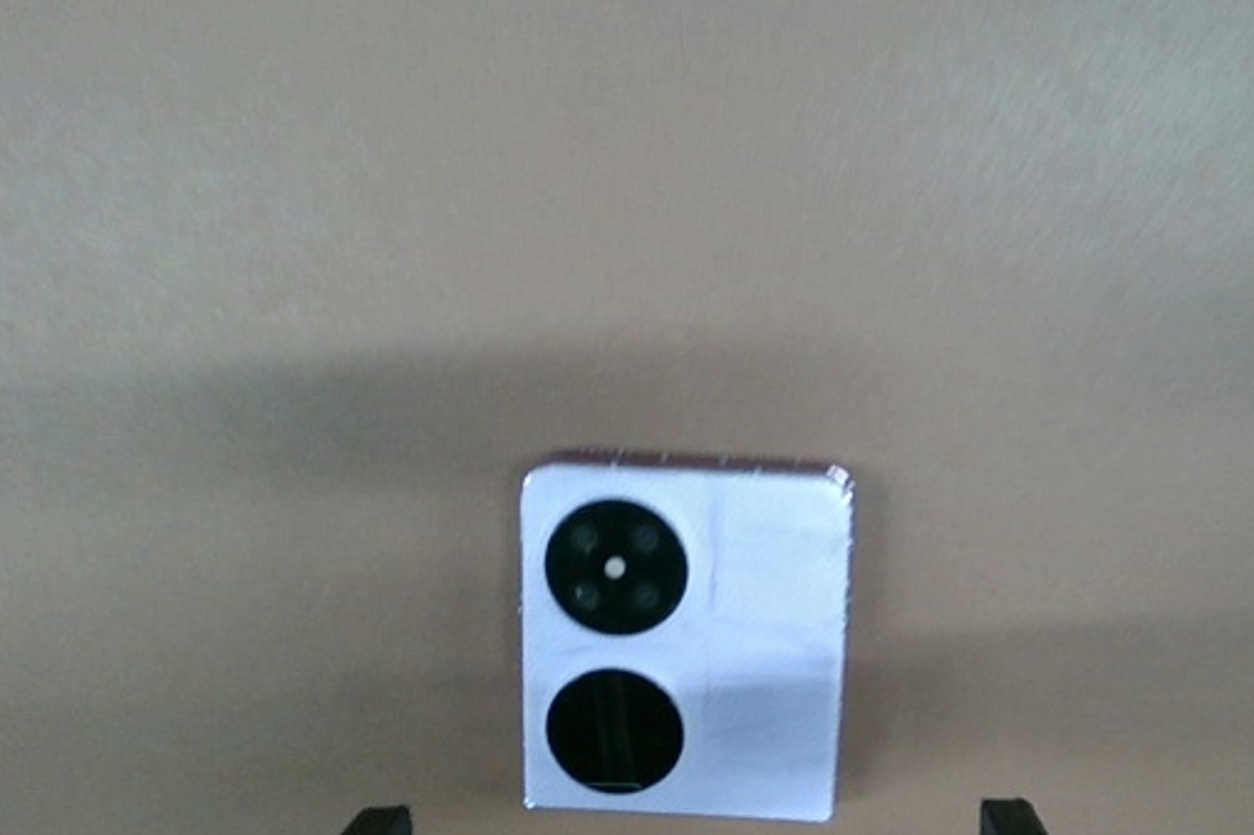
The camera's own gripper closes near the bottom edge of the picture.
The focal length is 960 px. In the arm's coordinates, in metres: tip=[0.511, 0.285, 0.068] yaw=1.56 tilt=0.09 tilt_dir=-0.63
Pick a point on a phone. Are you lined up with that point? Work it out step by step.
Phone: pixel (682, 576)
Where the gripper would land: (723, 688)
Gap right in the picture ≈ -0.008 m
Gap up in the picture ≈ 0.027 m
Picture right, in the arm's axes = (cos(yaw), sin(yaw)) = (cos(1.56), sin(1.56)) = (0.011, 1.000)
Picture up, in the arm's axes = (-sin(yaw), cos(yaw)) = (-1.000, 0.011)
Move = gap right × picture right + gap up × picture up = -0.008 × (0.011, 1.000) + 0.027 × (-1.000, 0.011) = (-0.027, -0.008) m
Target = tip + move = (0.511, 0.285) + (-0.027, -0.008) = (0.484, 0.277) m
Length of the move = √((-0.027)² + (-0.008)²) = 0.028 m
Lined up (within 0.02 m)? 0.028 ≥ 0.02, so no
